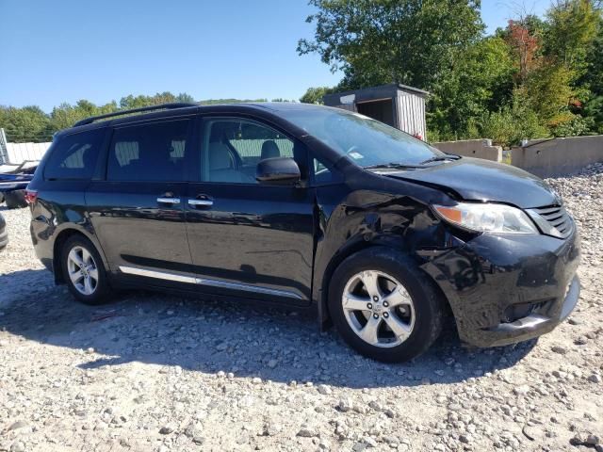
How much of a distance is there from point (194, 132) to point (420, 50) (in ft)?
68.5

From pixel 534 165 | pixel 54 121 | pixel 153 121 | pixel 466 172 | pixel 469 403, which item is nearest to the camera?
pixel 469 403

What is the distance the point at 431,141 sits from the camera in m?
17.6

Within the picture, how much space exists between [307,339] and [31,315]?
3029 millimetres

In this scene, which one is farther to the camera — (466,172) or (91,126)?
(91,126)

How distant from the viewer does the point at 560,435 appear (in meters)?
2.36

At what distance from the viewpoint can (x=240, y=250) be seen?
3.62 metres

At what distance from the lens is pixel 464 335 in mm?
2850

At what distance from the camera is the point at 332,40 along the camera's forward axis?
24.9 meters

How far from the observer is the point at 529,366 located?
298cm

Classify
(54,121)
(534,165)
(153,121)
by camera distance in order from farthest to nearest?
(54,121), (534,165), (153,121)

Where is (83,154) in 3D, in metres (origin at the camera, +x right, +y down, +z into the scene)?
(-2.23, -0.73, 4.80)

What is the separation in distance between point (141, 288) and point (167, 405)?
69.8 inches

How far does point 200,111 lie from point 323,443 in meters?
2.77

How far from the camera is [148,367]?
346cm

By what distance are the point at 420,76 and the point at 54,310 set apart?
21.5 meters

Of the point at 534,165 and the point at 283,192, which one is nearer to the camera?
the point at 283,192

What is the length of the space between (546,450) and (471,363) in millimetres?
835

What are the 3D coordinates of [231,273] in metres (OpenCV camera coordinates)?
(-0.56, 0.38, 3.73)

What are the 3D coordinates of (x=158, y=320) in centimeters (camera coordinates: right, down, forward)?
(-131, 87, 432)

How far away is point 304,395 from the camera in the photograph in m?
2.91

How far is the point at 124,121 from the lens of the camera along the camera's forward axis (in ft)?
15.0

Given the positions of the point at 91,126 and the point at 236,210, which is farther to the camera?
the point at 91,126
